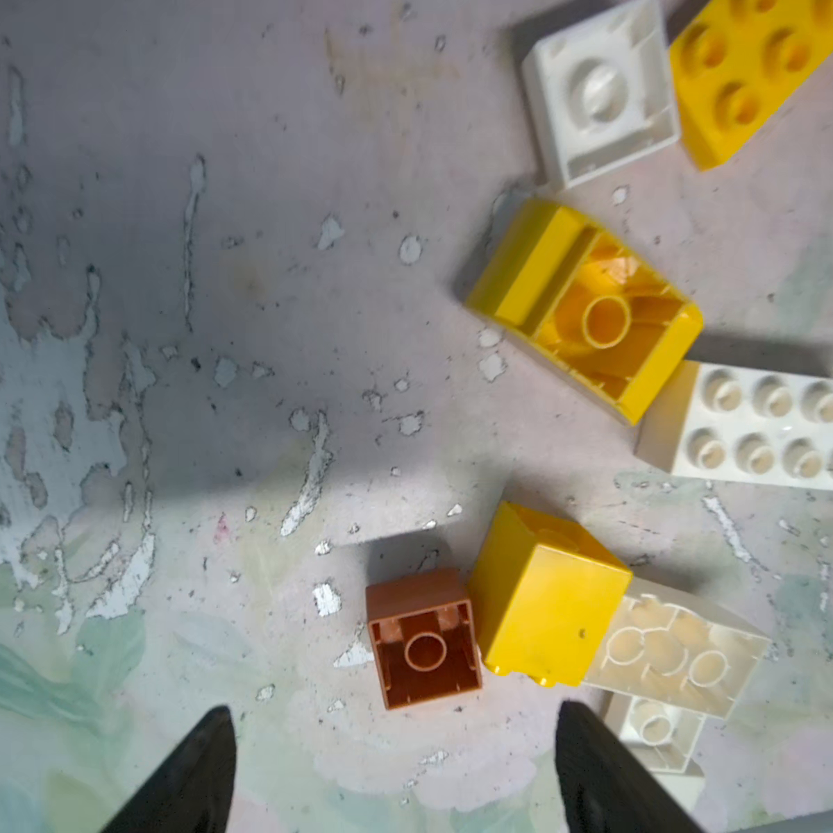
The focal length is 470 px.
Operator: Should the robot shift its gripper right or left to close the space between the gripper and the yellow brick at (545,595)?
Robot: right
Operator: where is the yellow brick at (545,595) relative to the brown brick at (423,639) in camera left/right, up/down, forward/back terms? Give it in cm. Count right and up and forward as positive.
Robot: (+3.4, +1.9, -1.9)
